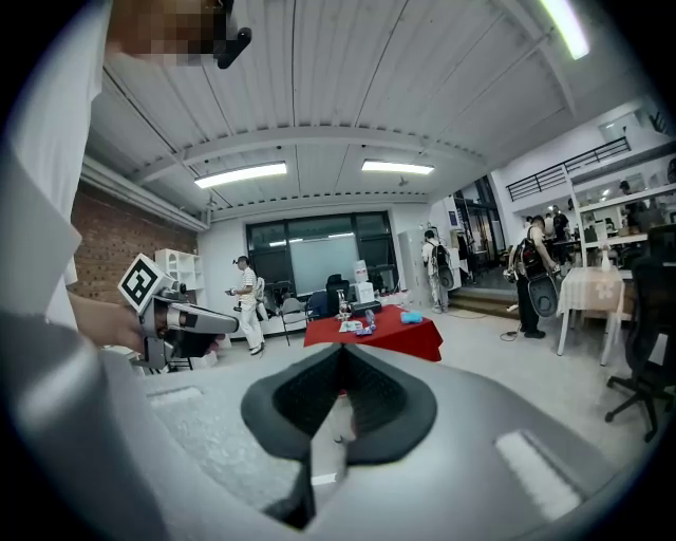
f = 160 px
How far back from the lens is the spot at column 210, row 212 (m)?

about 2.85 meters

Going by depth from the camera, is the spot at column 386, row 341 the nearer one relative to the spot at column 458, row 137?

yes

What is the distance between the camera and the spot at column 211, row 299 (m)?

about 2.88 meters

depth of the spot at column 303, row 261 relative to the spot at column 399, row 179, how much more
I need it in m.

about 0.62 meters

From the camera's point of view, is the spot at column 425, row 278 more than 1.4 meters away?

yes

